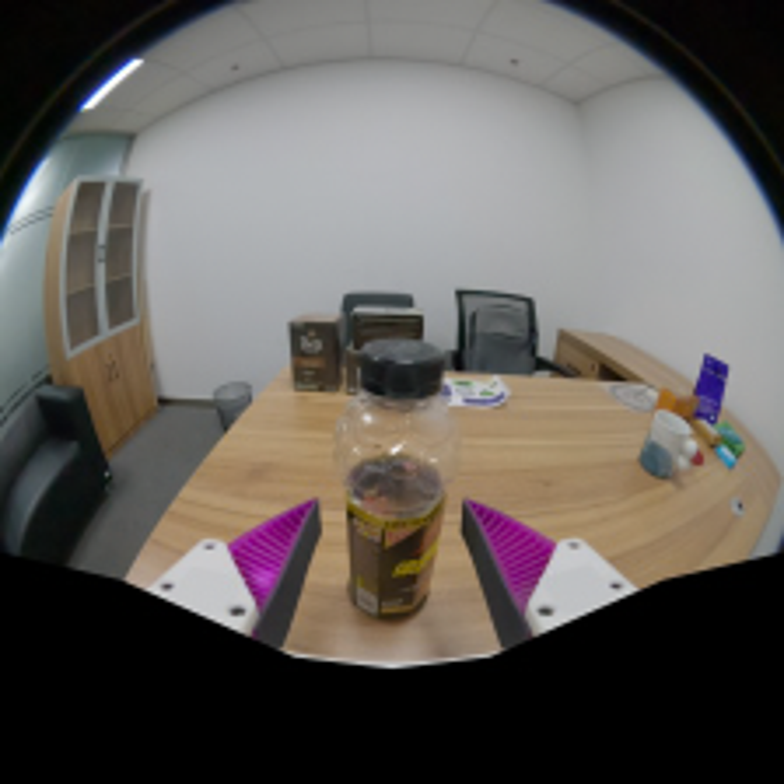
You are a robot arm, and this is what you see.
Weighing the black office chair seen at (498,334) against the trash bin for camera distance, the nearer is the black office chair.
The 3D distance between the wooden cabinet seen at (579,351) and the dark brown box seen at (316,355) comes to one hundred twenty-five centimetres.
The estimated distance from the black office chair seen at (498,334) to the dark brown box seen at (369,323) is ninety-one centimetres.
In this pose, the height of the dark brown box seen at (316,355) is fifteen centimetres.
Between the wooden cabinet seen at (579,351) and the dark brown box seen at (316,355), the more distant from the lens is the wooden cabinet.
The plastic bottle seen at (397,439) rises twenty-three centimetres from the table.
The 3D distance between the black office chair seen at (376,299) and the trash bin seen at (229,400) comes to one hundred seven centimetres.
